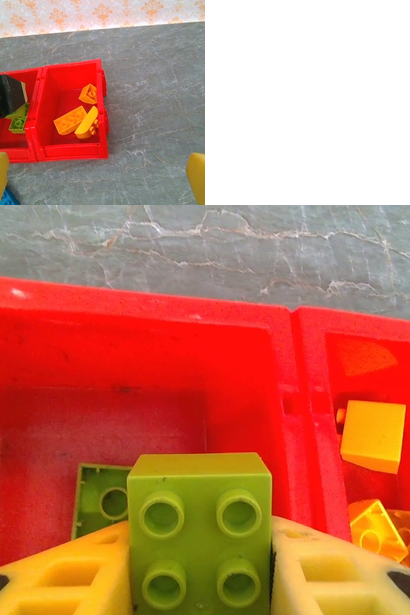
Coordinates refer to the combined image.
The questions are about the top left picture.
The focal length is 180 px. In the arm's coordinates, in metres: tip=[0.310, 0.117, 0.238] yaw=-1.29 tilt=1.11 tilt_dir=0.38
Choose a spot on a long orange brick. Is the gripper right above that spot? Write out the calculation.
Long orange brick: at (69, 120)
Where the gripper would land: (126, 204)
Offset right in the image ≈ -0.095 m
Offset up in the image ≈ 0.140 m
Image right, in the arm's axes = (cos(yaw), sin(yaw)) = (cos(-1.29), sin(-1.29)) = (0.277, -0.961)
Image up, in the arm's axes = (-sin(yaw), cos(yaw)) = (0.961, 0.277)
Move = offset right × image right + offset up × image up = -0.095 × (0.277, -0.961) + 0.140 × (0.961, 0.277) = (0.108, 0.130) m
Target = tip + move = (0.310, 0.117) + (0.108, 0.130) = (0.418, 0.247) m
Distance to move = √(0.108² + 0.130²) = 0.169 m
Lined up (within 0.02 m)? 0.169 ≥ 0.02, so no
